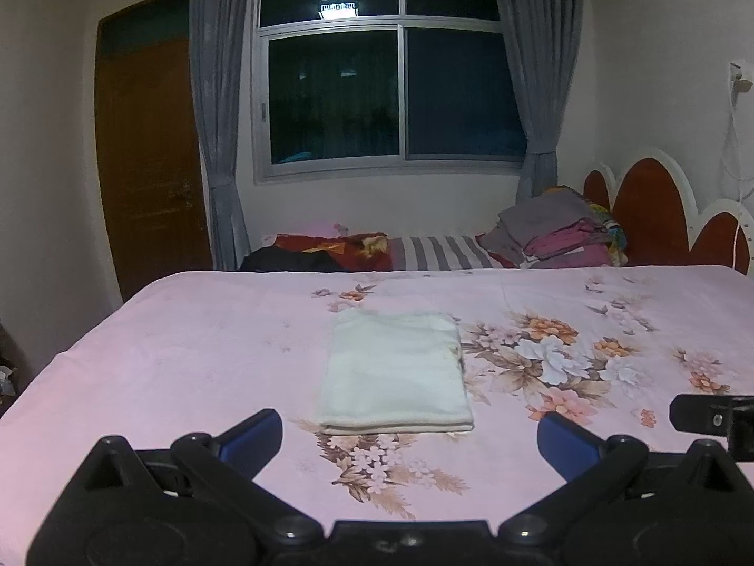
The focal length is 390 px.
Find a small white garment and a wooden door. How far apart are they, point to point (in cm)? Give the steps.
Small white garment: pixel (395, 371), depth ~ 50.5 cm
Wooden door: pixel (153, 162), depth ~ 188.2 cm
Offset in the image plane ~ 189.0 cm
Depth offset = 188.2 - 50.5 = 137.7 cm
Total distance = sqrt(offset in the image plane**2 + depth offset**2) = sqrt(189.0**2 + 137.7**2) = 233.8 cm
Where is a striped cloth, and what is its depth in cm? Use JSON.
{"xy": [438, 252], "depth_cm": 199.5}
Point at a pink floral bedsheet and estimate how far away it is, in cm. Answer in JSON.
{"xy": [211, 342], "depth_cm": 60.5}
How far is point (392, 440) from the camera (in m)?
0.42
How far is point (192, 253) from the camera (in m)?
2.15
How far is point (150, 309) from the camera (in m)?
0.70
